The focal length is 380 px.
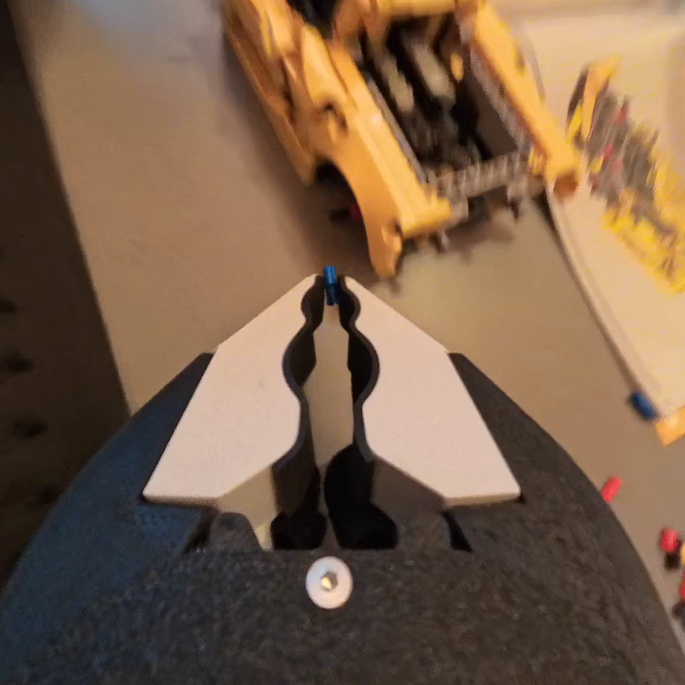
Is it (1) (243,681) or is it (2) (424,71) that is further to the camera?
(2) (424,71)

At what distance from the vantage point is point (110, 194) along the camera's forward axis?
0.16 m

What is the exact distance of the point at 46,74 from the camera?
16.6 centimetres

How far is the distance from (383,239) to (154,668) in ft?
0.45

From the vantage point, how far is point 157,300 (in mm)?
160

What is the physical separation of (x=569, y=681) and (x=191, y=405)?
72mm

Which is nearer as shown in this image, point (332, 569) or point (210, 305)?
point (332, 569)

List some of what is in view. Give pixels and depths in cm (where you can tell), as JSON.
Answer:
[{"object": "open printed booklet", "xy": [643, 210], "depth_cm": 24.6}, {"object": "plain grey tabletop", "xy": [177, 235], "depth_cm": 16.8}, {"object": "single small blue plastic pin", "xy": [330, 283]}]

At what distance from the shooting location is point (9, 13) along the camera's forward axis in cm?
16.2

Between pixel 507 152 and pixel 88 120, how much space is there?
198mm

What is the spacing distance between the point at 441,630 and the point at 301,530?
0.396ft

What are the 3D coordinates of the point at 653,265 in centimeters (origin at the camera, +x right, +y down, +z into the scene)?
(19.5, -4.9, 24.0)

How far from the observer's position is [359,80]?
151mm

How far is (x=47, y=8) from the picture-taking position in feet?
0.56

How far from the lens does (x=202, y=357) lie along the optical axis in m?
0.09

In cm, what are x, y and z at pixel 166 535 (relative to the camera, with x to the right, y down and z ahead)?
(-2.7, 2.9, 6.0)

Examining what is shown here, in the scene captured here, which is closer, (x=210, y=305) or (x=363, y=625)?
(x=363, y=625)

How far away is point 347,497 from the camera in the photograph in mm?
163
